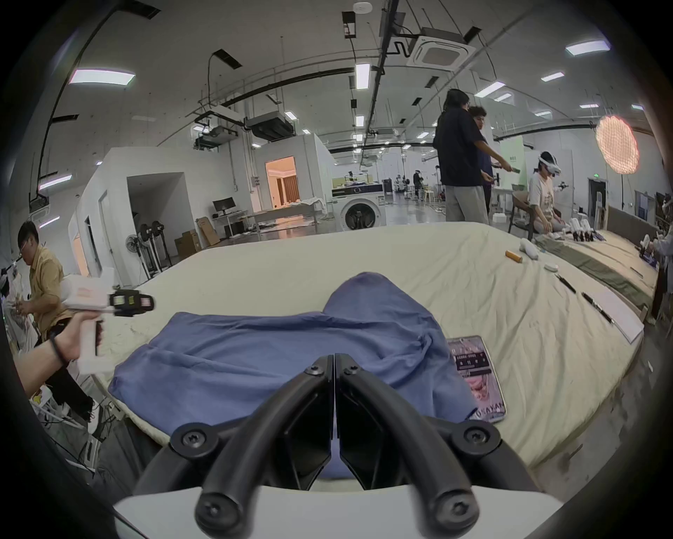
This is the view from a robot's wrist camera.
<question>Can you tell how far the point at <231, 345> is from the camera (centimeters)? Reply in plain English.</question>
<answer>Seen from the camera, the point at <231, 345> lies at a depth of 33.3 cm.</answer>
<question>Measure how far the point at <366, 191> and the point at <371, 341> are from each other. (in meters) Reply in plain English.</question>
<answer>Taking depth into account, the point at <366, 191> and the point at <371, 341> are 2.053 m apart.</answer>
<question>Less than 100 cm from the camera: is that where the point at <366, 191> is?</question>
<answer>No.</answer>
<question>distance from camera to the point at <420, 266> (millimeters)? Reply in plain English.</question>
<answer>The point at <420, 266> lies at roughly 554 mm from the camera.</answer>
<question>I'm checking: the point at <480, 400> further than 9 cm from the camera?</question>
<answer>Yes.</answer>
